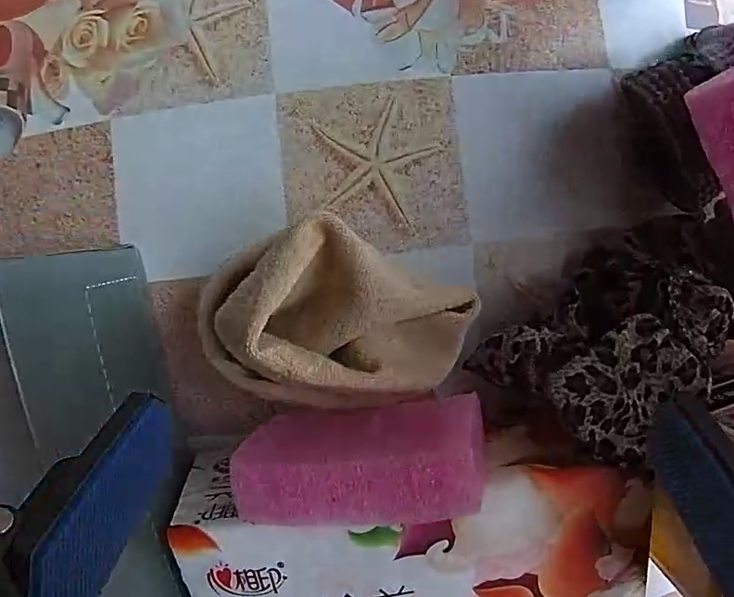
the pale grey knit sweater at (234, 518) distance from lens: Not in view
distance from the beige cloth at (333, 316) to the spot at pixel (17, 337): 7.9 centimetres
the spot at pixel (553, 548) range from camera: 15.6 centimetres
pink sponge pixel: (359, 466)
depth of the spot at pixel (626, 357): 15.8 centimetres
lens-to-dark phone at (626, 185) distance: No dark phone visible
